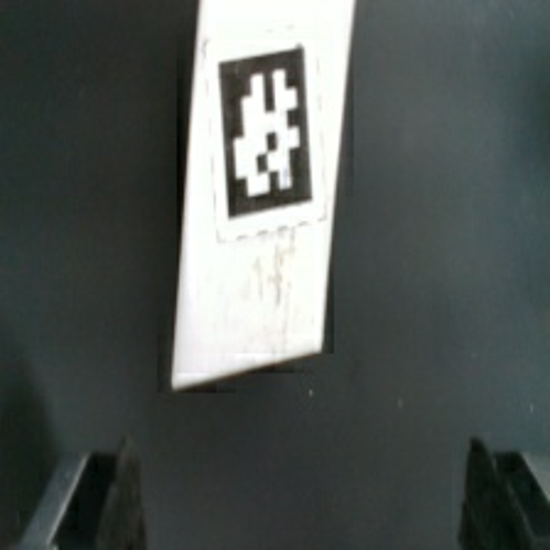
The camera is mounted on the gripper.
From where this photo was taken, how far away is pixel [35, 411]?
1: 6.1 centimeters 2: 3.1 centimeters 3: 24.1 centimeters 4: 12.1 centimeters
4
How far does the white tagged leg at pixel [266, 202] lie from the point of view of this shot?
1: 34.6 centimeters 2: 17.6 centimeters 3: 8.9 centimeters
3
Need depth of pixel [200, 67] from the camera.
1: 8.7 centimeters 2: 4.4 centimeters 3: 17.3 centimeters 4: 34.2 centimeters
1
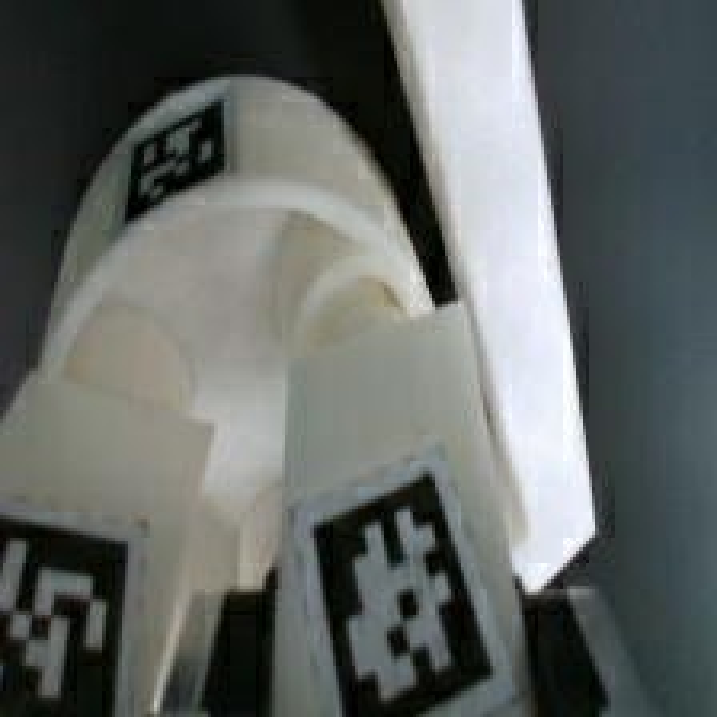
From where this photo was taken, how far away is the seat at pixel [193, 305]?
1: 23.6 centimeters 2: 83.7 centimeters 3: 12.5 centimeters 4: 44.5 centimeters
3
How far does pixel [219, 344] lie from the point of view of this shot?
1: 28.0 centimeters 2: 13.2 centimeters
2
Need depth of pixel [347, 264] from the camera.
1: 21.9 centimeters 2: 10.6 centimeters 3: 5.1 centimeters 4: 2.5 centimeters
2
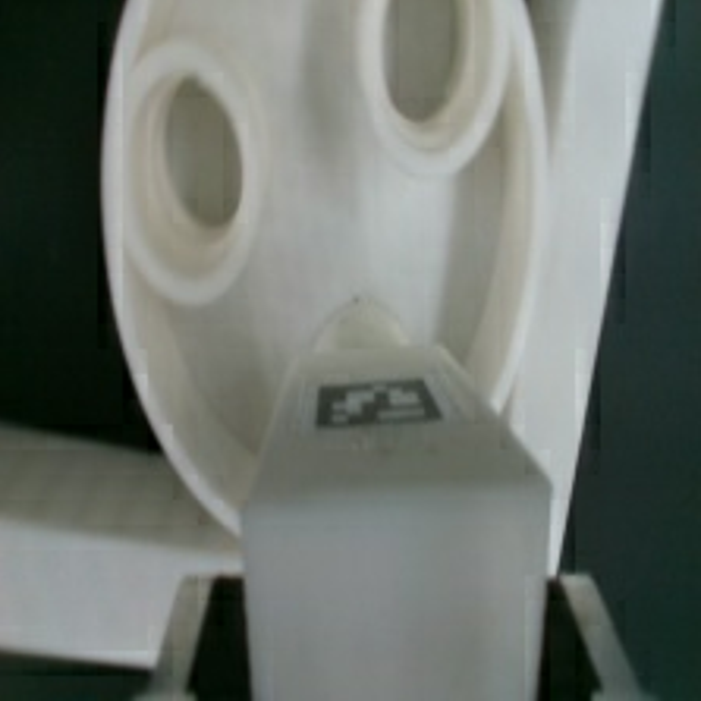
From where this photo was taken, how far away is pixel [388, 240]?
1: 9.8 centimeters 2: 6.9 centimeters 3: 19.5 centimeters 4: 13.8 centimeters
4
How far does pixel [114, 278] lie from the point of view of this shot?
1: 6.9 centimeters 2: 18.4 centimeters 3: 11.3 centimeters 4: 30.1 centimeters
3
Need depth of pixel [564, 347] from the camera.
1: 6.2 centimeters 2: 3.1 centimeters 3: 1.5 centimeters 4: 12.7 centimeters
4
